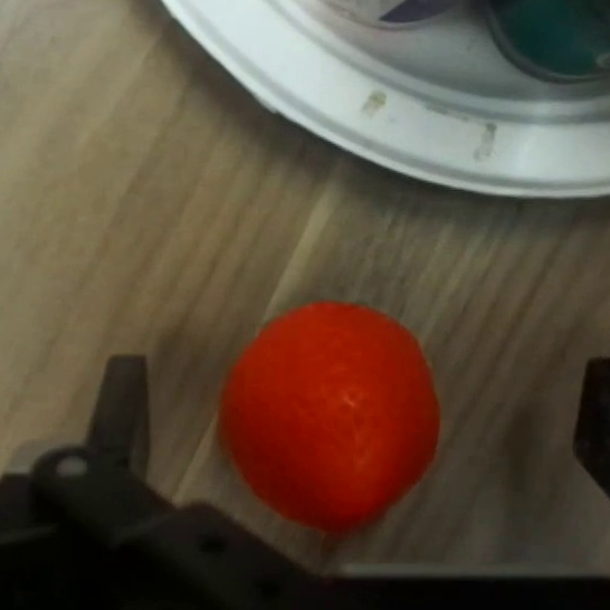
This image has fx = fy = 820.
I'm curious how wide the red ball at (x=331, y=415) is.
4.0 centimetres
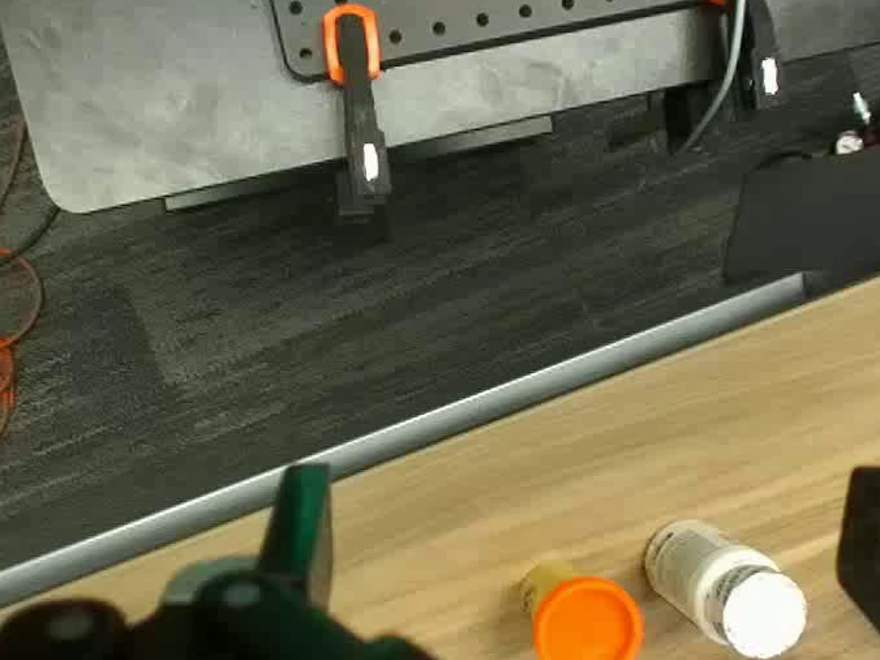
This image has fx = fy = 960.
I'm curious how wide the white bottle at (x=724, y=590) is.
4.6 centimetres
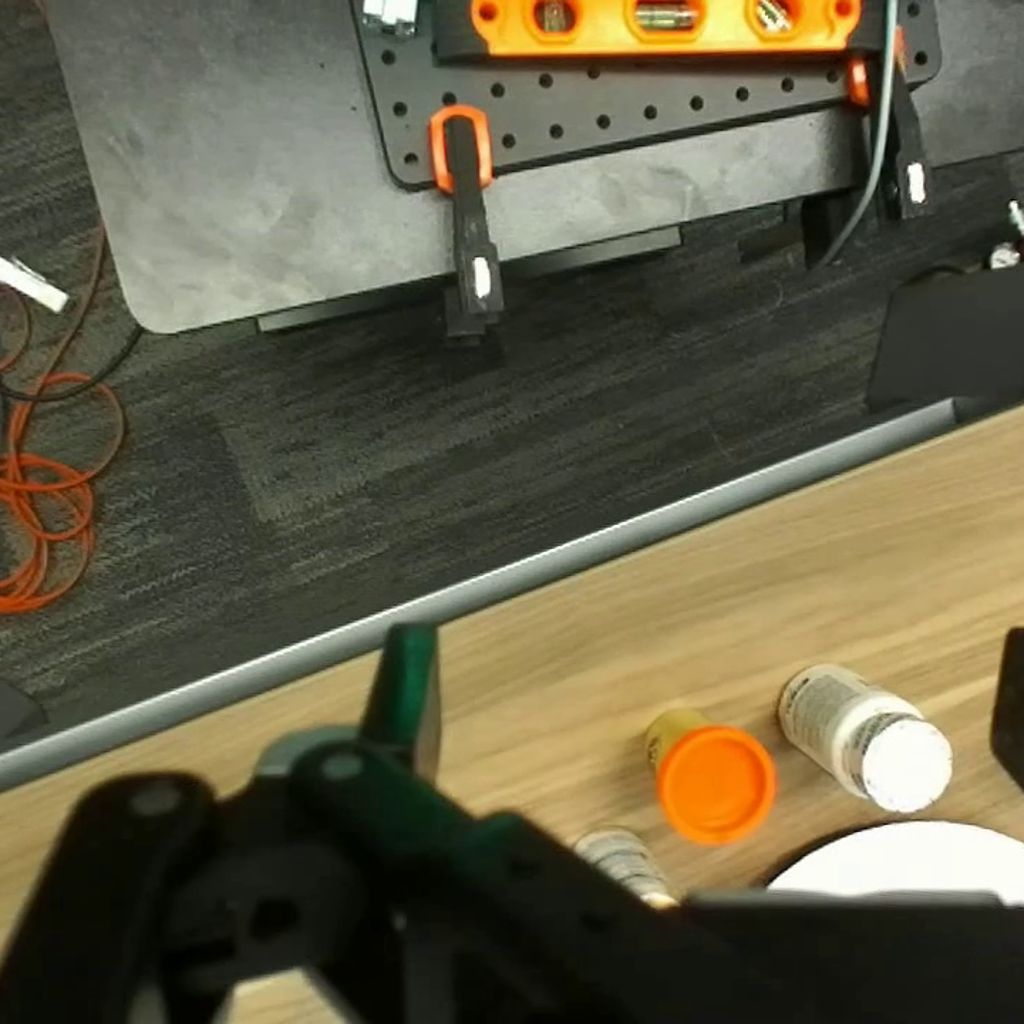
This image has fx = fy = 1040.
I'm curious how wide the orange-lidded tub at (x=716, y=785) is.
5.3 centimetres
